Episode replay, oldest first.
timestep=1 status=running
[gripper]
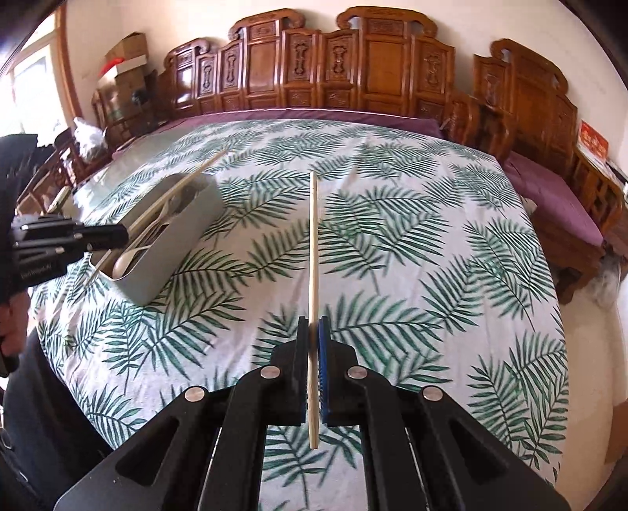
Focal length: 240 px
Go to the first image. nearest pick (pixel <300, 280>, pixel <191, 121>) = pixel <300, 280>
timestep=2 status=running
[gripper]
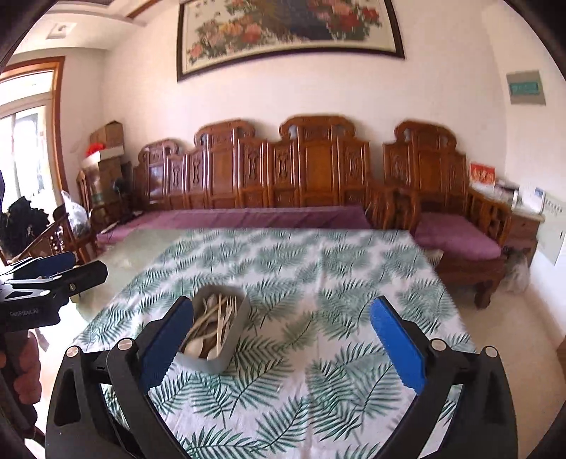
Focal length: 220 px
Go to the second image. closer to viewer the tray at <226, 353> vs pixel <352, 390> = pixel <352, 390>
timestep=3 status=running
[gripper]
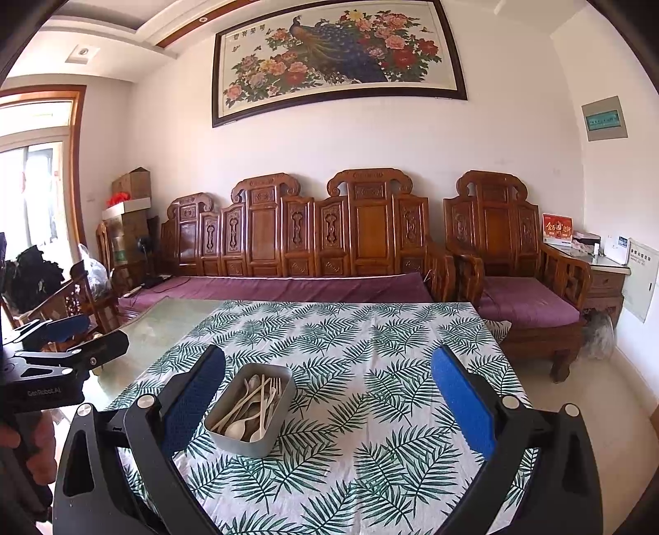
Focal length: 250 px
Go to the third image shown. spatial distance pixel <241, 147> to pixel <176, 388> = 188 centimetres
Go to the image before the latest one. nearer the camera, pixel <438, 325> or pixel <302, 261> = pixel <438, 325>
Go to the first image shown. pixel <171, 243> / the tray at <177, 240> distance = 1 centimetre
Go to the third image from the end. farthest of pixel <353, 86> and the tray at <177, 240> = pixel <353, 86>
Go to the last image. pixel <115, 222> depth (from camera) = 152 centimetres
